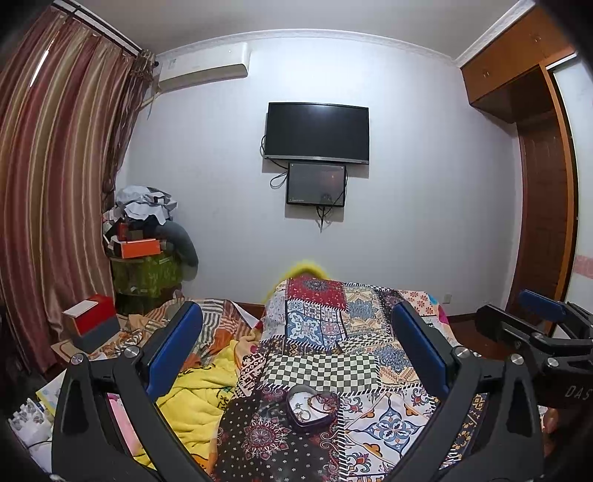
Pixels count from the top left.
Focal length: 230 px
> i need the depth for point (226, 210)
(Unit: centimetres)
162.3 cm
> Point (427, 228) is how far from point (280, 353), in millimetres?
1493 mm
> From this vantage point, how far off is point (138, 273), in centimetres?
123.4 cm
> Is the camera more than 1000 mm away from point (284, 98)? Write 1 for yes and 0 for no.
1
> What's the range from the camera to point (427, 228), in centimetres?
156.6 cm
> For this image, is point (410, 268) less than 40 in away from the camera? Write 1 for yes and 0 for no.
0
